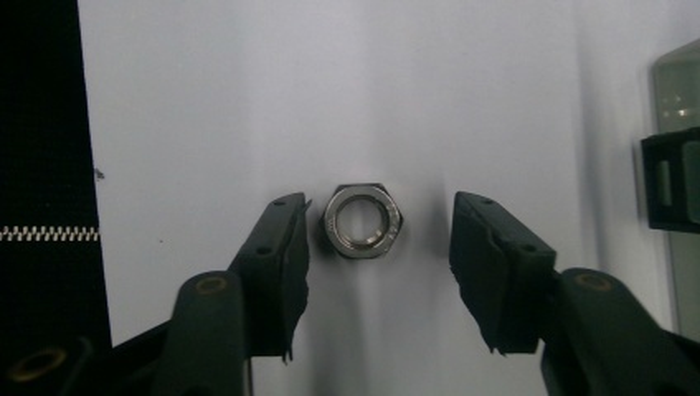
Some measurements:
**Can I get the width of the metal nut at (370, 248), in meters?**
0.022 meters

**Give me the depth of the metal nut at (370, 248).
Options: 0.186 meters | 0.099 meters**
0.099 meters

